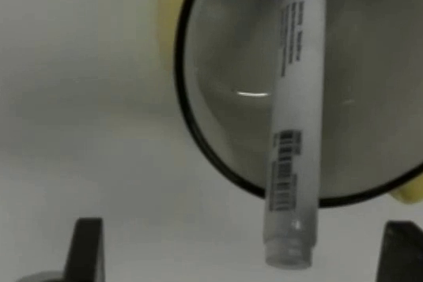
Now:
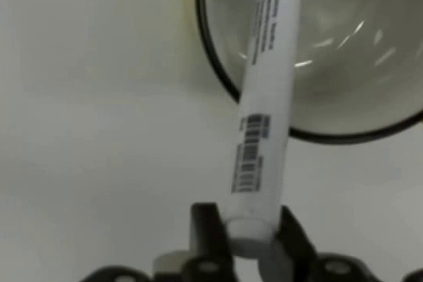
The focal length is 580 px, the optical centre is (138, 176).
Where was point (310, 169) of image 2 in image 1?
hidden
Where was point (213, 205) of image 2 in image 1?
moved
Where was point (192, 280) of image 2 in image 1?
on the gripper
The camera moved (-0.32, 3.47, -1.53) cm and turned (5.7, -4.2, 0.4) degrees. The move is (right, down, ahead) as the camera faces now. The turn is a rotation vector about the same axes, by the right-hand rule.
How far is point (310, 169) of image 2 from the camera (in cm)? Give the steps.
In image 1: hidden, so can't triangulate
Depth ≈ 28.3 cm
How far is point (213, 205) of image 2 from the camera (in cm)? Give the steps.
In image 1: it moved, so can't triangulate
Depth ≈ 16.4 cm
